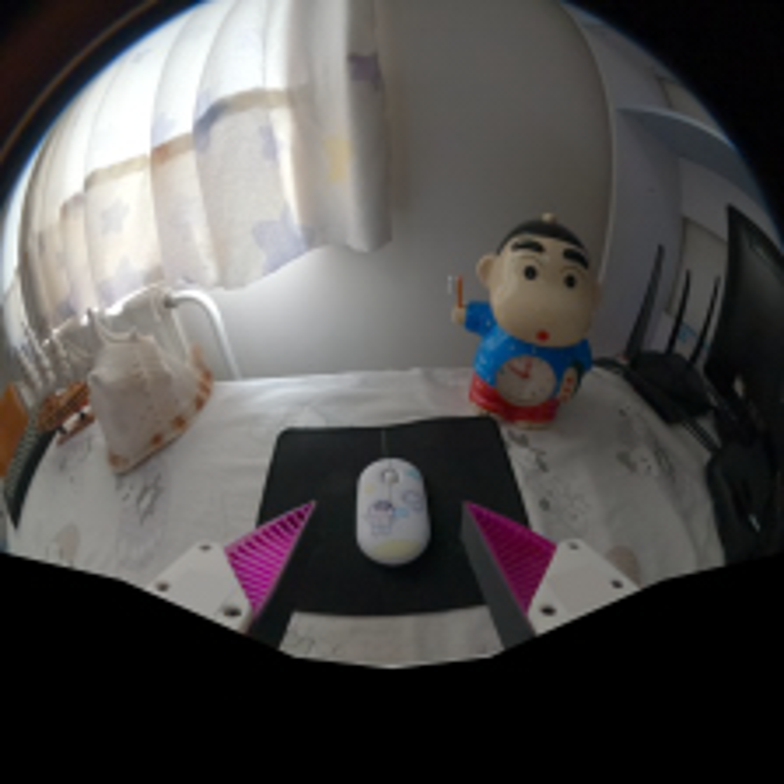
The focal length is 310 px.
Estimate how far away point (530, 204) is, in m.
0.45
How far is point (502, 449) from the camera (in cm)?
30.7
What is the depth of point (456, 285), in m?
0.30
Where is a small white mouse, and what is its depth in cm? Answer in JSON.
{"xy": [393, 526], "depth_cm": 22.1}
